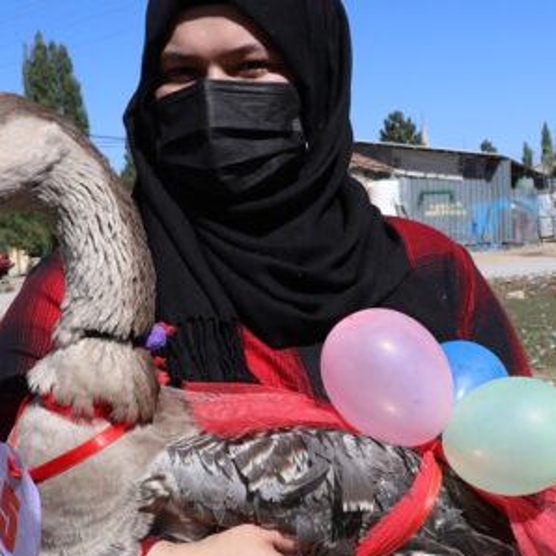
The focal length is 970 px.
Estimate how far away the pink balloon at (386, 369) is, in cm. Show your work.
Edge pixels: (386, 308), (386, 443)
True size ≈ 25.0 cm
Size in the image = 443 - 308 = 135 px
Depth = focal length × true size / size in the image = 970 × 25.0 / 135 = 179.6 cm
